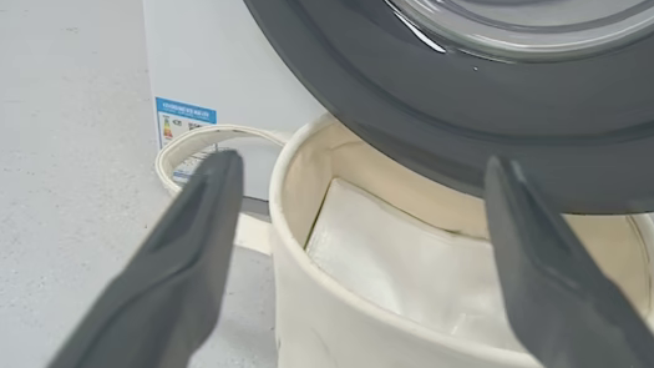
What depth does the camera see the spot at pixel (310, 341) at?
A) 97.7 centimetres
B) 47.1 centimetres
B

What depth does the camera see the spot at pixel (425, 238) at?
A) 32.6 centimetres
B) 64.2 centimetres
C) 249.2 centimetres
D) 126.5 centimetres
B

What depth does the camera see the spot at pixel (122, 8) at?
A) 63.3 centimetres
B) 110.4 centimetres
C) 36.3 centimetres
B

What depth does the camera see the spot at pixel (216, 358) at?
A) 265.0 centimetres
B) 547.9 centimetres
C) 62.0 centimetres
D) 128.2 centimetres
C

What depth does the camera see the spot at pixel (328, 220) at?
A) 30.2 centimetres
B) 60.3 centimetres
B

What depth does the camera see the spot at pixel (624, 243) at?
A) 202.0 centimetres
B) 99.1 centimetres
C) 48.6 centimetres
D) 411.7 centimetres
C

